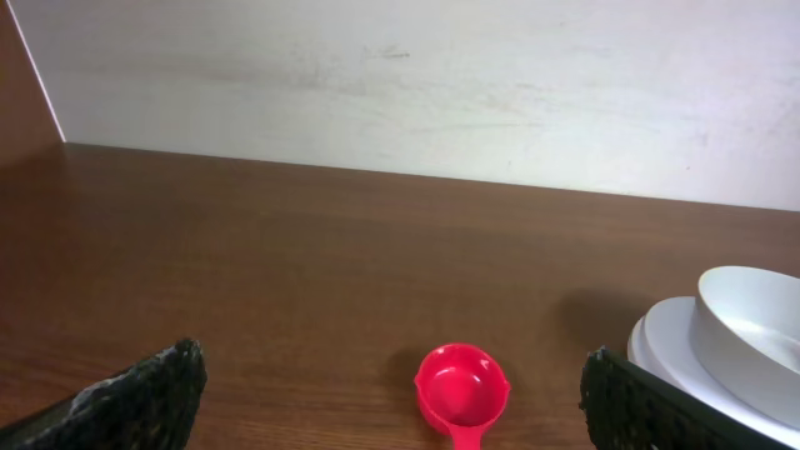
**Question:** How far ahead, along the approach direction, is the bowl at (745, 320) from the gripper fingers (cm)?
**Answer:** 17.6 cm

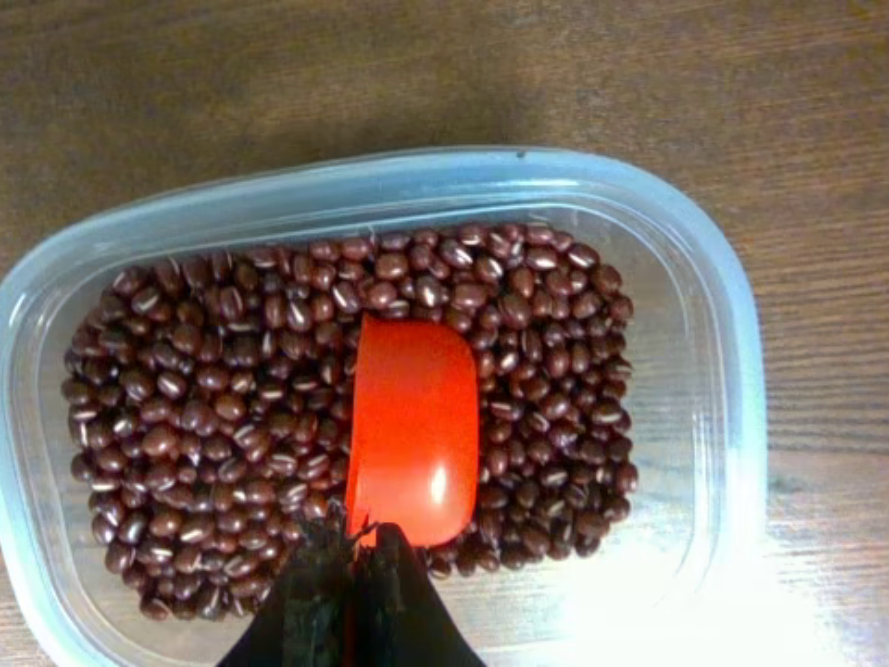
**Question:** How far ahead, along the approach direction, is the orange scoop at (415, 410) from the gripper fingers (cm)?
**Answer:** 3.8 cm

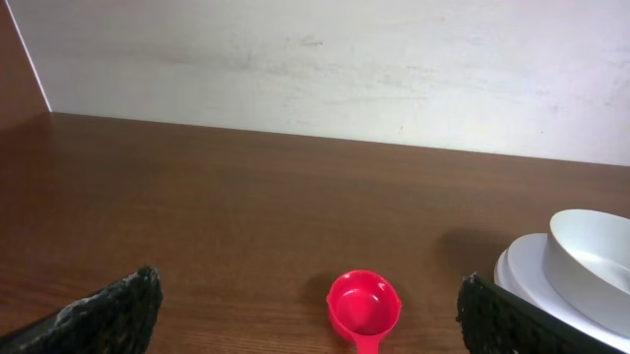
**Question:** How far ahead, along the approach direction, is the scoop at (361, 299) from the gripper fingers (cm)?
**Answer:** 14.4 cm

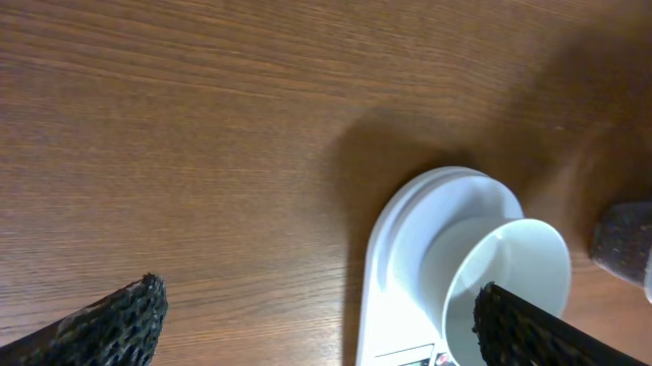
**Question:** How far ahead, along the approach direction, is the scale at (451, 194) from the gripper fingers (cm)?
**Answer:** 15.6 cm

